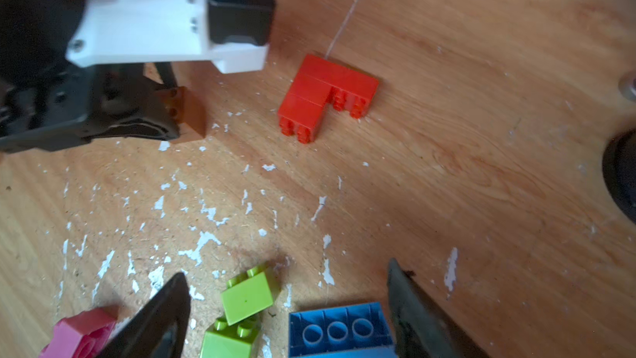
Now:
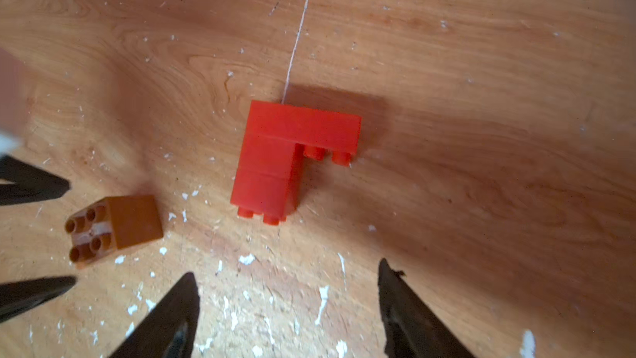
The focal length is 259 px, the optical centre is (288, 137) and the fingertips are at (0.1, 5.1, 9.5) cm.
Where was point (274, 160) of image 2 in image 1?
[314, 93]
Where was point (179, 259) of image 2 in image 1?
[214, 157]
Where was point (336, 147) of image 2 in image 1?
[359, 95]
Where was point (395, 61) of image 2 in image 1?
[403, 63]
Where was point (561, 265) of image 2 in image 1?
[483, 211]
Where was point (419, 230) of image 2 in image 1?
[397, 172]
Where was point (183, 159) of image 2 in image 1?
[234, 88]
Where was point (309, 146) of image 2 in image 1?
[340, 90]
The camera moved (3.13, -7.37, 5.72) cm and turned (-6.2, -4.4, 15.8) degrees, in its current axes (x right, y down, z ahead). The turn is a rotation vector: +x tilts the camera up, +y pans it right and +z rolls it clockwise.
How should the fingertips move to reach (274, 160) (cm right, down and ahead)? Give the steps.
Same point in image 1: (314, 93)
Lens distortion: small
Corrected for the turn = (314, 93) rotated by (6.2, 4.4, -15.8) degrees = (318, 55)
Disparity in y = 55 - 160 = -105 px
Pixels from centre = 55 - 137 = -82 px
Depth = (focal length × move down - pixels from centre × move ahead) / disparity = (259 × (-7.37) - (-82) × 5.72) / (-105) = (-1908.83 - (-469.04)) / (-105) = -1439.79 / (-105) = 13.7 cm
Right of the camera = (x - centre x) × depth / focal length = (274 - 288) × 13.7 / 259 = -0.7 cm
Down from the camera = (y - centre y) × depth / focal length = (160 - 137) × 13.7 / 259 = 1.2 cm
From the fingertips = (right, down, depth) - fingertips = (-0.7, 1.2, 13.7) - (0.1, 5.1, 9.5) = (-0.8, -3.9, 4.2) cm
Would the fingertips close on that exact spot? no
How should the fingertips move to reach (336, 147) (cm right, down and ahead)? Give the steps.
Same point in image 1: (359, 95)
Lens distortion: small
Corrected for the turn = (359, 95) rotated by (6.2, 4.4, -15.8) degrees = (364, 43)
Disparity in y = 43 - 147 = -104 px
Pixels from centre = 43 - 137 = -94 px
Depth = (focal length × move down - pixels from centre × move ahead) / disparity = (259 × (-7.37) - (-94) × 5.72) / (-104) = (-1908.83 - (-537.68)) / (-104) = -1371.15 / (-104) = 13.2 cm
Right of the camera = (x - centre x) × depth / focal length = (336 - 288) × 13.2 / 259 = 2.4 cm
Down from the camera = (y - centre y) × depth / focal length = (147 - 137) × 13.2 / 259 = 0.5 cm
From the fingertips = (right, down, depth) - fingertips = (2.4, 0.5, 13.2) - (0.1, 5.1, 9.5) = (2.3, -4.6, 3.7) cm
Would the fingertips close on that exact spot? no
